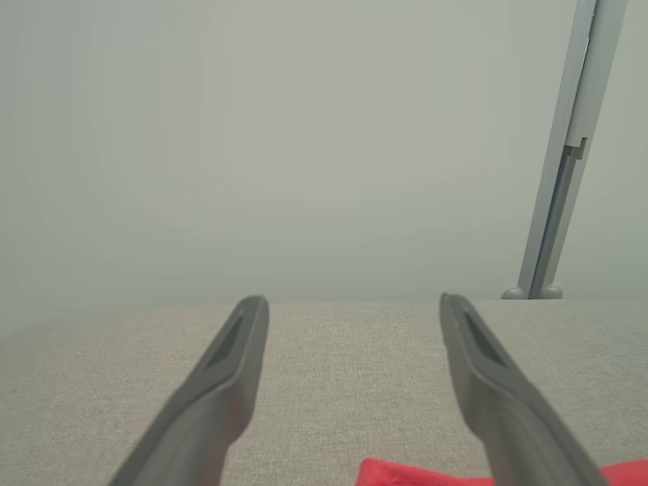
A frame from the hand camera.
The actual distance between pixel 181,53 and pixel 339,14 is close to 21 cm.
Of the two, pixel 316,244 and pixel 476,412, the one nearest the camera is pixel 476,412.
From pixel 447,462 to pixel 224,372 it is 22 cm.
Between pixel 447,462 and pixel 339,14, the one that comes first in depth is pixel 447,462.
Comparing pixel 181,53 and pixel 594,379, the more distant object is pixel 181,53.
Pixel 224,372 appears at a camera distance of 8 cm.
